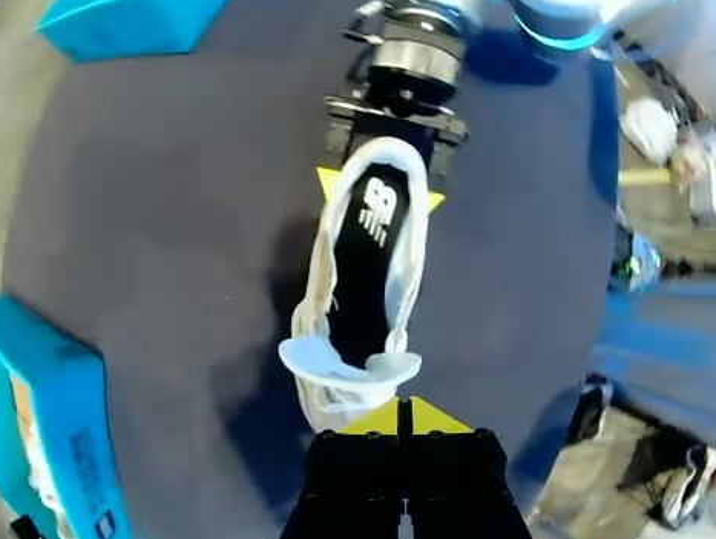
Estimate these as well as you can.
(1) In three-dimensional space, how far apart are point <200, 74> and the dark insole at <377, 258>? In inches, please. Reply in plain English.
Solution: In the real scene, point <200, 74> and the dark insole at <377, 258> are separated by 13.1 in, point to point.
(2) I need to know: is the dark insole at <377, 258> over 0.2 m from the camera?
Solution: yes
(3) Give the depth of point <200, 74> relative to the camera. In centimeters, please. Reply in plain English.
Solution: From where the picture was taken, point <200, 74> is about 32.8 cm away.
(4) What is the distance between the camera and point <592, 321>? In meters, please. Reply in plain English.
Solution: The estimated depth of point <592, 321> from the camera is 0.353 m.
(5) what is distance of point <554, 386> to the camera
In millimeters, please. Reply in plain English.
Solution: Point <554, 386> sits 349 mm from the camera.
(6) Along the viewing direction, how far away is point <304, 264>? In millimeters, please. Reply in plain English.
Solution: The estimated depth of point <304, 264> from the camera is 334 mm.
